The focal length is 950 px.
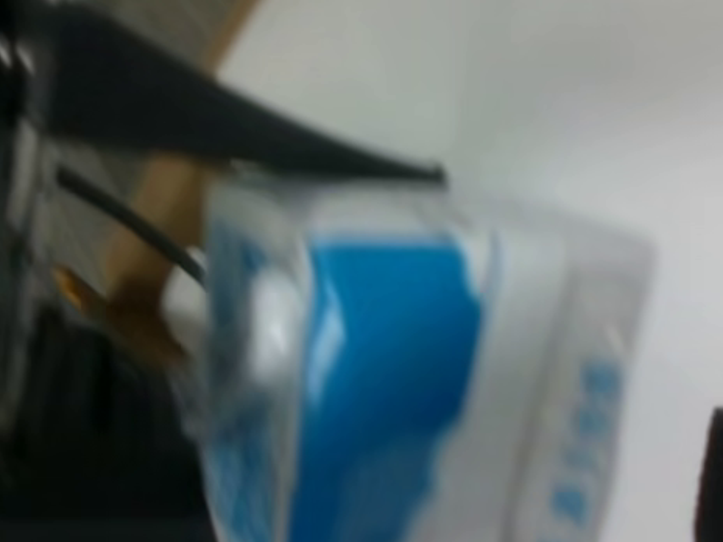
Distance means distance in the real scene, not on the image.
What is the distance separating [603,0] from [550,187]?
0.312ft

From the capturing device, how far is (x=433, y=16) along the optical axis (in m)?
0.557

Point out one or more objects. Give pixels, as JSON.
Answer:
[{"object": "carton", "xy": [396, 425]}]

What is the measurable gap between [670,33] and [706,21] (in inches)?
0.68

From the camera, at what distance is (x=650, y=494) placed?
0.404 meters

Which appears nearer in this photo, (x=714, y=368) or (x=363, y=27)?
(x=714, y=368)

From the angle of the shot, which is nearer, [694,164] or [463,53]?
[694,164]

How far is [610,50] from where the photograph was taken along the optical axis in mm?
462

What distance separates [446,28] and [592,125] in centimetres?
12.7

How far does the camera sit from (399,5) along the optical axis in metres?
0.580

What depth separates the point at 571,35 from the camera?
48.2 centimetres

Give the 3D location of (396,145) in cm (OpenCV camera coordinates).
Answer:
(2.0, -7.3, 55.6)

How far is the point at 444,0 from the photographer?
1.814ft

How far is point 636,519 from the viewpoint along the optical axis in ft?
1.332

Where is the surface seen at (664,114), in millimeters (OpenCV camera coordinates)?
(138, -71, 434)

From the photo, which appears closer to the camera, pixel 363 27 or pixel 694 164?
pixel 694 164

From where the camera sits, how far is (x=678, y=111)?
16.87 inches

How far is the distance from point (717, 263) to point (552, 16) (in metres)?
0.165
